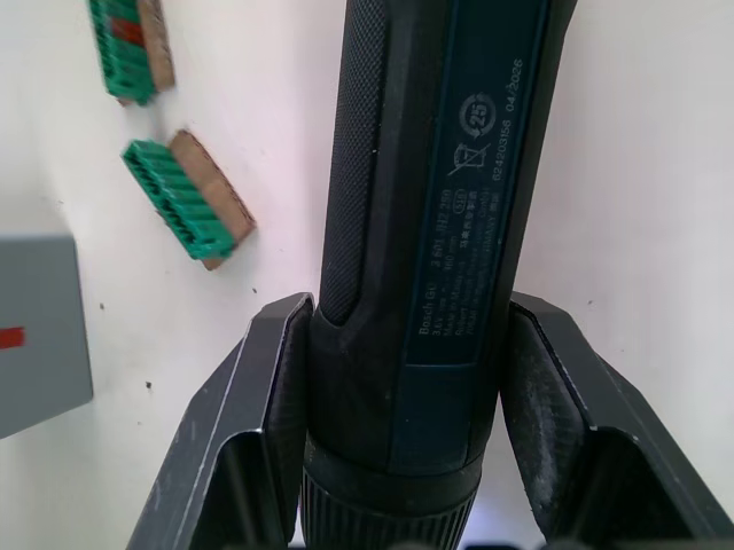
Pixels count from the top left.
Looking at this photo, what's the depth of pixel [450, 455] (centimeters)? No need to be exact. 8 centimeters.
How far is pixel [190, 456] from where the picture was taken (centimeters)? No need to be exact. 6 centimeters.
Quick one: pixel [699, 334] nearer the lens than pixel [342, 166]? No.
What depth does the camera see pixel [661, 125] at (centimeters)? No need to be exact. 9 centimeters.
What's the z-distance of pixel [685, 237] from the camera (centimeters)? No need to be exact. 9 centimeters.
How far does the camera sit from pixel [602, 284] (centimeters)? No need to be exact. 10 centimeters.
